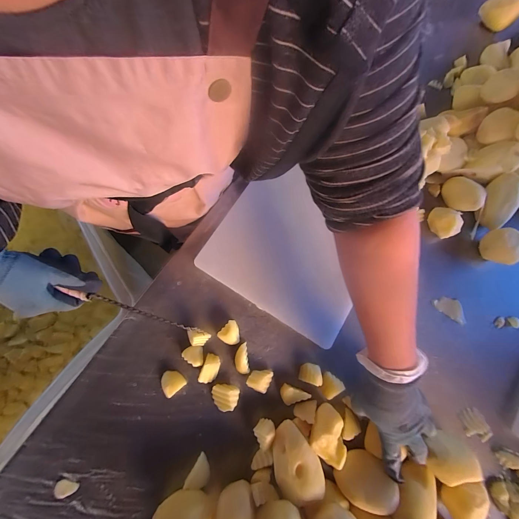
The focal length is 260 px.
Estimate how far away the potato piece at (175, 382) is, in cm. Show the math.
Opposite edges: (163, 392), (183, 375)
True size ≈ 3.8 cm
Apparent size = √((183 − 163)² + (392 − 375)²) = 26 px
Distance from the camera = focal length × true size / apparent size = 260 × 3.8 / 26 = 38.0 cm
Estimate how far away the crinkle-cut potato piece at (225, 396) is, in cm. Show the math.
Opposite edges: (211, 392), (240, 392)
True size ≈ 4.2 cm
Apparent size = 240 − 211 = 29 px
Distance from the camera = focal length × true size / apparent size = 260 × 4.2 / 29 = 37.7 cm
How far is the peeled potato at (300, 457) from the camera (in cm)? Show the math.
Opposite edges: (282, 422), (308, 503)
True size ≈ 11.3 cm
Apparent size = √((308 − 282)² + (503 − 422)²) = 85 px
Distance from the camera = focal length × true size / apparent size = 260 × 11.3 / 85 = 34.6 cm
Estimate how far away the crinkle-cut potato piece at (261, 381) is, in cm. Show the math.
Opposite edges: (267, 369), (258, 392)
True size ≈ 3.6 cm
Apparent size = √((267 − 258)² + (392 − 369)²) = 25 px
Distance from the camera = focal length × true size / apparent size = 260 × 3.6 / 25 = 37.4 cm
